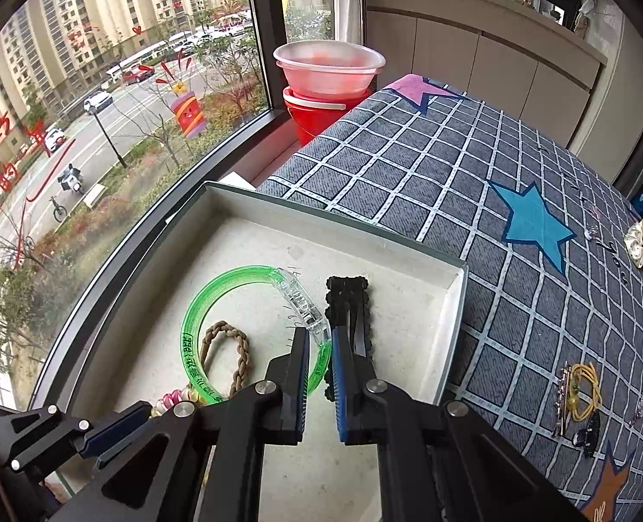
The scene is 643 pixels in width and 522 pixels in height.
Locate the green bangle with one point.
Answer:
(193,320)

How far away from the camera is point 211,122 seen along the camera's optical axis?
81.7 centimetres

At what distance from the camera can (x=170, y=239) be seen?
0.181 m

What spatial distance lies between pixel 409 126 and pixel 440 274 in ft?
0.730

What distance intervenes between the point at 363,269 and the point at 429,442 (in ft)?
0.443

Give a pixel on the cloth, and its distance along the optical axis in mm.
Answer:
[412,169], 249 mm

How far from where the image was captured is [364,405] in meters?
0.070

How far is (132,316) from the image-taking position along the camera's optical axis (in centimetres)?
15.9

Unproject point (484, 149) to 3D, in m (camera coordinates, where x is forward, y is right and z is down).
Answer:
(0.273, 0.208, -0.144)

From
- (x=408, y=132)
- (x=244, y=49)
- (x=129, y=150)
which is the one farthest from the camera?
(x=244, y=49)

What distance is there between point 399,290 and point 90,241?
0.868 meters

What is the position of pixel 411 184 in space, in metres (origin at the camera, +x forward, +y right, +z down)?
(0.237, 0.085, -0.073)

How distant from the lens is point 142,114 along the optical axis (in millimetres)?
567

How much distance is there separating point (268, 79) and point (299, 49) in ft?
0.629

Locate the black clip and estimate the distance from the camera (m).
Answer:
(347,298), 0.167 m

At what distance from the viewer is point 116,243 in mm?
685

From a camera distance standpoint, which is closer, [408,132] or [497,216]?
[497,216]

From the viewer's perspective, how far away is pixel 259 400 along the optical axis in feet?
0.224

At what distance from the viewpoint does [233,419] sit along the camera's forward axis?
0.059 metres

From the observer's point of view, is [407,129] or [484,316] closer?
[484,316]
